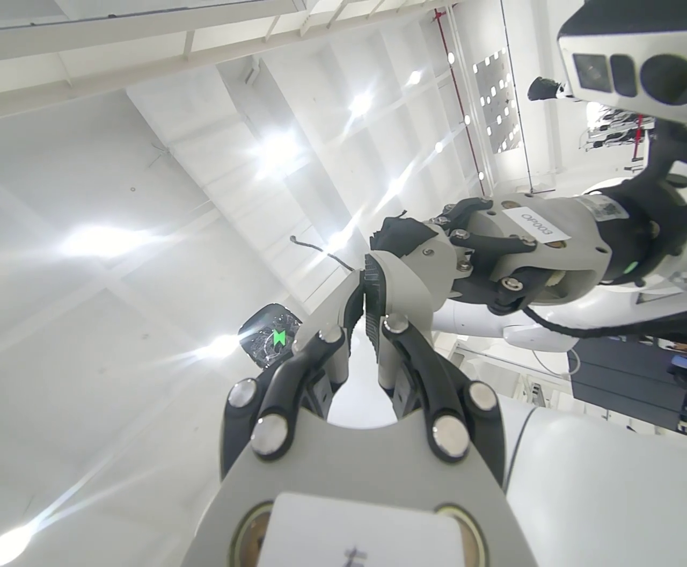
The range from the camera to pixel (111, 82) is 177 cm.
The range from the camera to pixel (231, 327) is 273 cm.
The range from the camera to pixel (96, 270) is 203 cm.
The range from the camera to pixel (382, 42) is 367 cm.
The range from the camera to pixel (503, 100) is 498 cm.
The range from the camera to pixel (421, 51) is 422 cm.
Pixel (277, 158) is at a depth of 284 cm.
